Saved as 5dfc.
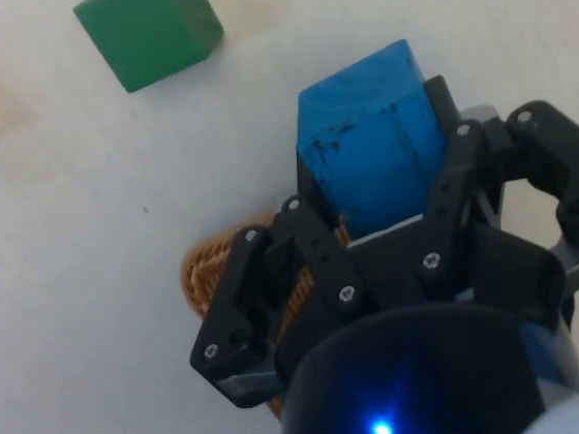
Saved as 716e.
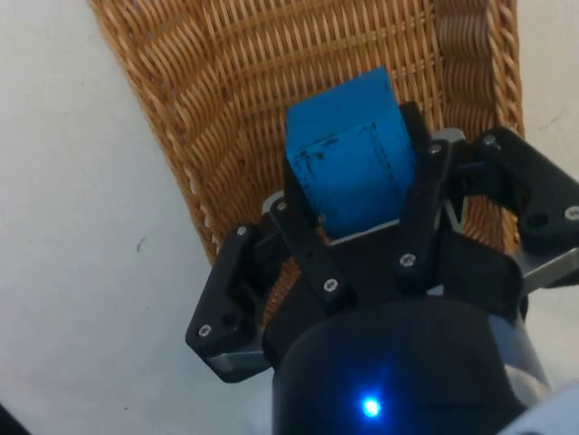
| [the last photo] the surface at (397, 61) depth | 12 inches. |
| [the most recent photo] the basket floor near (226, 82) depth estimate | 13 inches. |
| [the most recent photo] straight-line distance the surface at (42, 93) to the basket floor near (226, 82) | 5 inches. |
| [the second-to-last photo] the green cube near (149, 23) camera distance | 13 inches. |
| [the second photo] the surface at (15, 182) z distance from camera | 16 inches. |
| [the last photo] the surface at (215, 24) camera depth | 12 inches. |
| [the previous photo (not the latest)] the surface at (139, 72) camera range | 13 inches. |
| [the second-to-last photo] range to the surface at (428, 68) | 14 inches. |
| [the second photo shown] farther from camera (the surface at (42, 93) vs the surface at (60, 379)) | The surface at (60, 379). |
